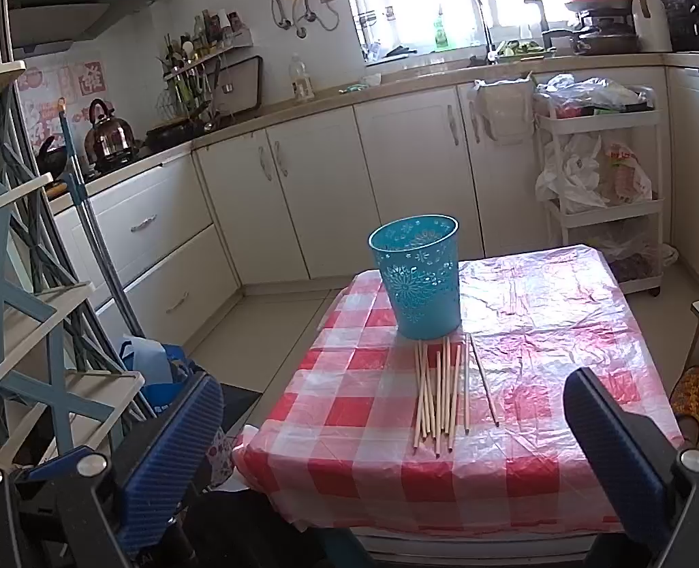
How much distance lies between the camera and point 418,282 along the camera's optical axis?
57.7cm

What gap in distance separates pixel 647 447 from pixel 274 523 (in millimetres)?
552

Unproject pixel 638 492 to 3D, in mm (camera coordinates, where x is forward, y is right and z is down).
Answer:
(69, 62, 48)

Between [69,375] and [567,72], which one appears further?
[567,72]

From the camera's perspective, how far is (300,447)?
48.5cm

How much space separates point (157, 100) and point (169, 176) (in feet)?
2.749

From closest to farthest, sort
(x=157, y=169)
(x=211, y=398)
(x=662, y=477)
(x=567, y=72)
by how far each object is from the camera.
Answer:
(x=662, y=477) → (x=211, y=398) → (x=567, y=72) → (x=157, y=169)

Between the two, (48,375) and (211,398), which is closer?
(211,398)

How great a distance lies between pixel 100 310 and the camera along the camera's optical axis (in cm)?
120.3

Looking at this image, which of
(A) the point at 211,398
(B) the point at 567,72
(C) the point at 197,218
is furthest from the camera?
(C) the point at 197,218

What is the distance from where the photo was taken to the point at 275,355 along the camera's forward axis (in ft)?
4.927

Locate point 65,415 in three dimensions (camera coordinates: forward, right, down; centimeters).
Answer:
(42.8, -36.8, 17.2)

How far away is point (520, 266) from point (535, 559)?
1.882 ft

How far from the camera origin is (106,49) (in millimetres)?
1677

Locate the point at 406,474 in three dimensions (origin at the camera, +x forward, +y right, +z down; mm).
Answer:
(413, 56, 204)

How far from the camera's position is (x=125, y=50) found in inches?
70.72

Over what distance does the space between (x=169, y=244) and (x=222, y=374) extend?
54.7 cm

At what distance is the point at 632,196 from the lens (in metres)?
1.057

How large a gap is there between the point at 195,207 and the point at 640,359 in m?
1.687

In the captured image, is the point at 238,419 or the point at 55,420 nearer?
the point at 55,420

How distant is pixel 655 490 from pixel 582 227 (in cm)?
129.8

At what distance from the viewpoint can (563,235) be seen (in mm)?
1227

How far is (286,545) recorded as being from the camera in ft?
1.635
